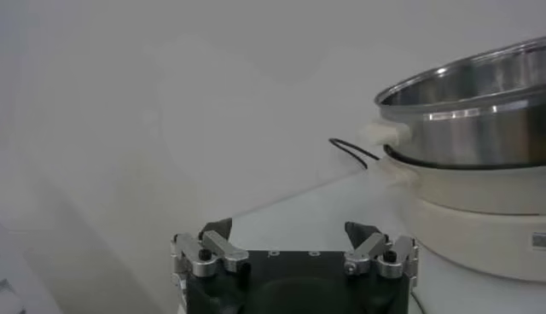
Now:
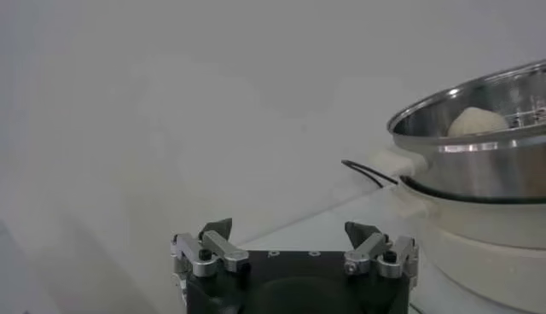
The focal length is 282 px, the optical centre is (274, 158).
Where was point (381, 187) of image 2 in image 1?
[366, 166]
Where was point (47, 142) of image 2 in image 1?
[26, 110]
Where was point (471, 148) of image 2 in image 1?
[454, 115]
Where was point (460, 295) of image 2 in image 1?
[437, 265]
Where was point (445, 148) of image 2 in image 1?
[430, 116]
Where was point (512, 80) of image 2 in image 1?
[497, 61]
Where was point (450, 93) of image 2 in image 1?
[437, 72]
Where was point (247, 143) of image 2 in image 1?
[236, 119]
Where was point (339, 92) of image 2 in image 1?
[329, 71]
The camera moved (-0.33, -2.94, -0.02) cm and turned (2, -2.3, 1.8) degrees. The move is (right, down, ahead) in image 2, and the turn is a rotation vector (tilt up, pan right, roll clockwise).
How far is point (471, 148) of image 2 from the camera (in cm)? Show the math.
Match in image 1: (454, 115)
Lens distortion: small
Without the rotation = (454, 115) rotated by (-2, 2.3, -1.8) degrees = (468, 118)
Parallax in y = 118 - 148 = -30 px
Pixels from centre = 118 - 158 = -40 px
Depth = (focal length * move down - pixels from centre * move ahead) / parallax = (282 * (-2.94) - (-40) * (-0.02)) / (-30) = (-829.08 - 0.8) / (-30) = -829.88 / (-30) = 27.7 cm
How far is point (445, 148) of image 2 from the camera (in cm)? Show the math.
Match in image 1: (430, 116)
Lens distortion: small
Without the rotation = (430, 116) rotated by (-2, 2.3, -1.8) degrees = (443, 120)
Parallax in y = 120 - 148 = -28 px
Pixels from centre = 120 - 158 = -38 px
Depth = (focal length * move down - pixels from centre * move ahead) / parallax = (282 * (-2.94) - (-38) * (-0.02)) / (-28) = (-829.08 - 0.76) / (-28) = -829.84 / (-28) = 29.6 cm
